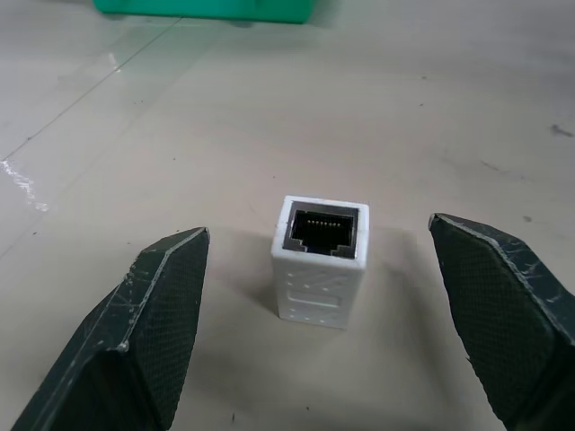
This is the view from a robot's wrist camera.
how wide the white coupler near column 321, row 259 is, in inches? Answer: Somewhere near 0.8in.
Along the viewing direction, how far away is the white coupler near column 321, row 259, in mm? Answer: I'd say 78mm.
